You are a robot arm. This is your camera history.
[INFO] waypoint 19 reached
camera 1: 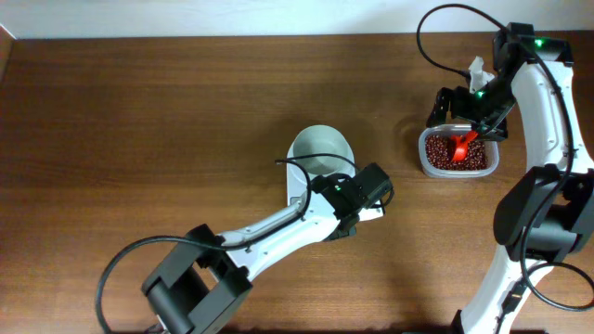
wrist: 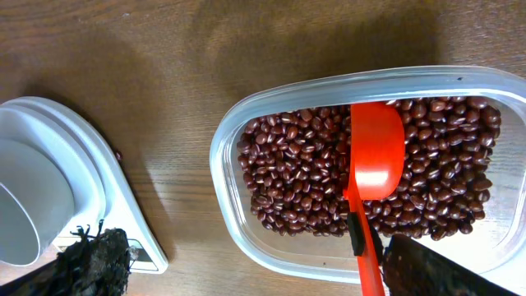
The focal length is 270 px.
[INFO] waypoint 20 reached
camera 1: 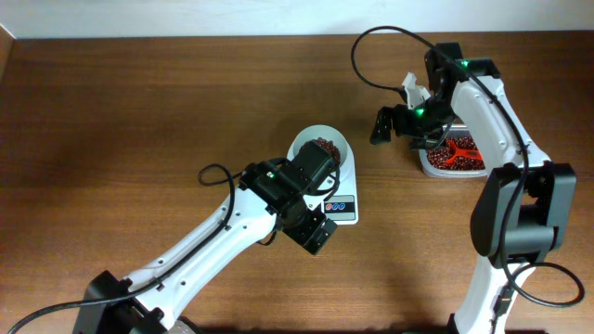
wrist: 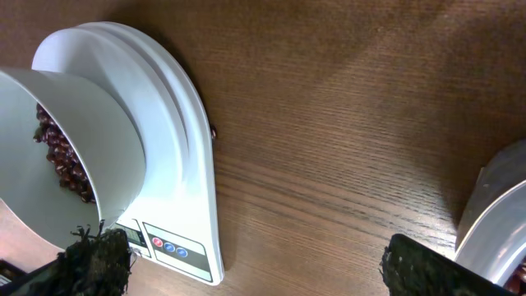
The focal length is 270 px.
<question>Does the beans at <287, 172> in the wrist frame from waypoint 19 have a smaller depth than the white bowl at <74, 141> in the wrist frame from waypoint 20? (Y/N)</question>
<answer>N</answer>
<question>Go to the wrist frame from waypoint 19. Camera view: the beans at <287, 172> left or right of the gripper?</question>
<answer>right</answer>
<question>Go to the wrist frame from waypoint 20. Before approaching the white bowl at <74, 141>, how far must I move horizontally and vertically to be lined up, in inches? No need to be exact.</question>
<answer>left: 4 and up: 1</answer>
